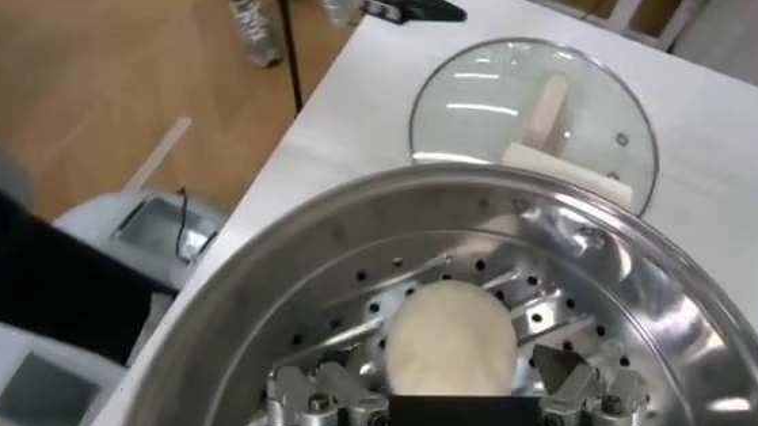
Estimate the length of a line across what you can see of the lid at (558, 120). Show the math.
Actual size ≈ 26.8 cm
Endpoints: (422, 89), (654, 142)
Apparent size = √((654 - 422)² + (142 - 89)²) = 238 px
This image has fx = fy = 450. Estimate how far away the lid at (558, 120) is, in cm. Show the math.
Depth = focal length × actual size / apparent size = 450 × 26.8 / 238 = 50.7 cm
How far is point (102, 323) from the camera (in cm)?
79.6
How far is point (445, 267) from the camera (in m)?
0.29
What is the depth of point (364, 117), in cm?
50.1
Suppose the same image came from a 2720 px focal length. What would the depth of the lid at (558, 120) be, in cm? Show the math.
Depth = focal length × actual size / apparent size = 2720 × 26.8 / 238 = 306.3 cm
